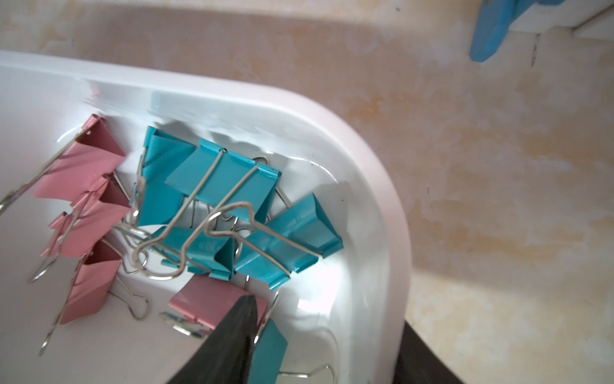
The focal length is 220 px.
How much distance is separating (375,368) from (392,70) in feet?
0.427

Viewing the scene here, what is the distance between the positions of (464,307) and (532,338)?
0.121 feet

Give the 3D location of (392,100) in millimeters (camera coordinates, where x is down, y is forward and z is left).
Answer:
(-48, 124, -50)

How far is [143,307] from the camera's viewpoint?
0.163 meters

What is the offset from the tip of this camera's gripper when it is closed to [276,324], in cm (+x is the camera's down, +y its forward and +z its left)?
(3.3, 4.9, 2.0)

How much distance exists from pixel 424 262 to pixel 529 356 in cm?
7.3

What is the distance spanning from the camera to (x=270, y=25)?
134 millimetres

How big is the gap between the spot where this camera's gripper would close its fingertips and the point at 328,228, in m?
0.041

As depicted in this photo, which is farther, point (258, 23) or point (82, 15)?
point (82, 15)

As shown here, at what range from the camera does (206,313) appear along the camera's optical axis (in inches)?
5.10

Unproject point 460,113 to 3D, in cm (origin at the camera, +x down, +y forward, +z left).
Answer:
(-3.9, 11.8, -8.5)

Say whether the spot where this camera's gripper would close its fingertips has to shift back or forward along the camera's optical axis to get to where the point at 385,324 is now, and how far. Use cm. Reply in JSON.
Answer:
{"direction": "back", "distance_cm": 3.2}

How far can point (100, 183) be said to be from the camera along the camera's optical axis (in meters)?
0.149

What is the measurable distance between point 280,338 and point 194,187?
0.106 metres

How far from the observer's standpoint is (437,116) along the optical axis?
0.395ft

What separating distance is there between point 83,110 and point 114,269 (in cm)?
10.9

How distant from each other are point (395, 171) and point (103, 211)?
0.639 feet

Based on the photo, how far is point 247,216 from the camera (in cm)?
12.3

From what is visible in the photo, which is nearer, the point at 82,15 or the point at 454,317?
the point at 454,317

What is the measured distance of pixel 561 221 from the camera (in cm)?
11.3

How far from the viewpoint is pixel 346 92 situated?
0.421 ft

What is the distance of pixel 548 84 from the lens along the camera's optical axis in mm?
110

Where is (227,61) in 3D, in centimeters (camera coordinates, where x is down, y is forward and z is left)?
(-7.8, 14.0, 5.2)

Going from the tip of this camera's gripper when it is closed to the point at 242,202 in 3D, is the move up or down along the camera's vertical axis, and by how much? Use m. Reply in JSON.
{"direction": "up", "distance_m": 0.044}

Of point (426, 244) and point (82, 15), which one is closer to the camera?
point (426, 244)
